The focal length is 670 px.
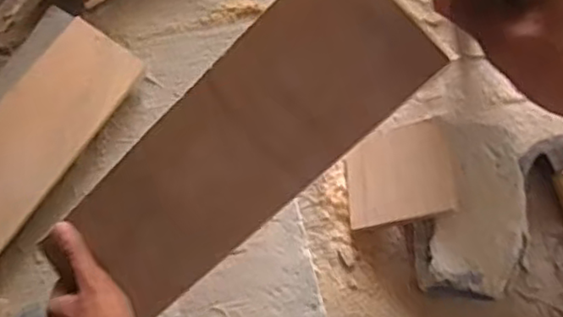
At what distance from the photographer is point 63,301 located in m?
0.51

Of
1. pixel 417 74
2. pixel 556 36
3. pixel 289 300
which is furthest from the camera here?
pixel 289 300

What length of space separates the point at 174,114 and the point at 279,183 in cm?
9.5

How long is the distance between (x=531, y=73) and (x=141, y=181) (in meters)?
0.30

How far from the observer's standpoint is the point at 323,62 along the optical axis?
0.45 metres

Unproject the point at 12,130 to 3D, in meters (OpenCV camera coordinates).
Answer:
(-0.310, -0.032, 0.744)

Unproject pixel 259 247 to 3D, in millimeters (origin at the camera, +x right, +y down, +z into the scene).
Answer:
(-24, 96, 727)

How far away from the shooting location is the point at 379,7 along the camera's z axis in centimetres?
44.2

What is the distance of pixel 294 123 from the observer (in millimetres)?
467

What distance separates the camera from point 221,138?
0.48 metres

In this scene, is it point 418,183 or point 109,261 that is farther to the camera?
point 418,183

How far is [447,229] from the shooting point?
0.74 meters

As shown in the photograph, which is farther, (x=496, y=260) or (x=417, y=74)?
(x=496, y=260)

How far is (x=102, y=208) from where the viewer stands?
52.9 centimetres

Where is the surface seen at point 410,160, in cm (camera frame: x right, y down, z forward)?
(14.5, 0.2, 76.8)

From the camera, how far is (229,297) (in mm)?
706

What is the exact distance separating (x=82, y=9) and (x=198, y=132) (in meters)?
0.47

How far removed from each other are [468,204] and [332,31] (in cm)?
37.6

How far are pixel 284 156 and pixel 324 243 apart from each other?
349 mm

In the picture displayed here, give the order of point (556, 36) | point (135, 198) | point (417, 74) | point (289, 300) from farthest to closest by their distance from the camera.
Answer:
point (289, 300) → point (135, 198) → point (417, 74) → point (556, 36)

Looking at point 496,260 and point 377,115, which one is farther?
point 496,260

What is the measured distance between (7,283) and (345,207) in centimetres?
40.7

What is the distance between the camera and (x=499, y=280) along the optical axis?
74.1cm
